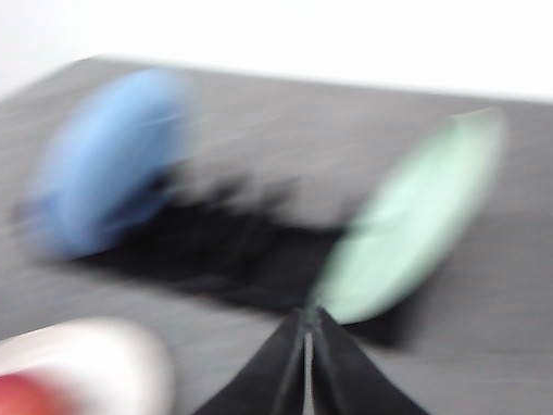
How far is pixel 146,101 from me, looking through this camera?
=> Approximately 0.452 m.
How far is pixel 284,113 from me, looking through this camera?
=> Approximately 0.754 m.
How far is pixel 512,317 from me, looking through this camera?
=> Approximately 0.416 m.
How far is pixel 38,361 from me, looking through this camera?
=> Approximately 0.442 m.
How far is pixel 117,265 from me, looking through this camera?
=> Approximately 0.529 m.
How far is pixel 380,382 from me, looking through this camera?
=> Approximately 0.085 m.
